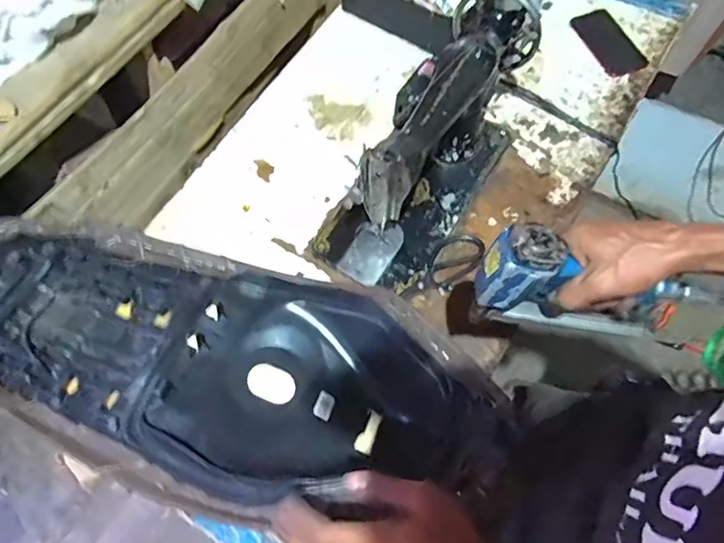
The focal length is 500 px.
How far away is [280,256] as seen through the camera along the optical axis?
781 mm

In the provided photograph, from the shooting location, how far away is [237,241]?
0.789 metres

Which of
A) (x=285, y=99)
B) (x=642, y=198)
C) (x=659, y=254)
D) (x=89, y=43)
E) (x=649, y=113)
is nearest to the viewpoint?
(x=659, y=254)

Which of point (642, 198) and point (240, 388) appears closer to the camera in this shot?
point (240, 388)

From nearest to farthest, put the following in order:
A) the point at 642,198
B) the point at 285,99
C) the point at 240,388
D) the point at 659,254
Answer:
the point at 659,254 < the point at 240,388 < the point at 285,99 < the point at 642,198

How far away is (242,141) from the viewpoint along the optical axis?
0.870 metres

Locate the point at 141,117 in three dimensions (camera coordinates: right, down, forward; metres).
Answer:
(-0.403, -0.280, 0.907)

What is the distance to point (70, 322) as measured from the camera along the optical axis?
0.672 metres

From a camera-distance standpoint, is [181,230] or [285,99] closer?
[181,230]

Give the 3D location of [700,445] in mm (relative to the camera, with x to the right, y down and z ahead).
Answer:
(219, 113, 337)

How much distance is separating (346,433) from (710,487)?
15.18 inches

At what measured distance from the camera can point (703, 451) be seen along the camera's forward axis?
333mm

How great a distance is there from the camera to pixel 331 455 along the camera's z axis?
59.3 centimetres

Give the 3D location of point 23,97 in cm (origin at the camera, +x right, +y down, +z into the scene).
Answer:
(-48.9, -25.1, 71.1)

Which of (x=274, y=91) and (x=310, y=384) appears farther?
(x=274, y=91)

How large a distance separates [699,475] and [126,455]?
53.8 cm

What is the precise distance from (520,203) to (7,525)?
5.195ft

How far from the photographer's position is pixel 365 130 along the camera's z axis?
880 mm

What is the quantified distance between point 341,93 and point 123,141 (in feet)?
1.316

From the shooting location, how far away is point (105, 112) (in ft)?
3.015

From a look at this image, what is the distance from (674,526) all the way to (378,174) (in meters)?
0.473

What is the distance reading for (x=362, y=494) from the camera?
397mm

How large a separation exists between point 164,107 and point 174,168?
4.81 inches
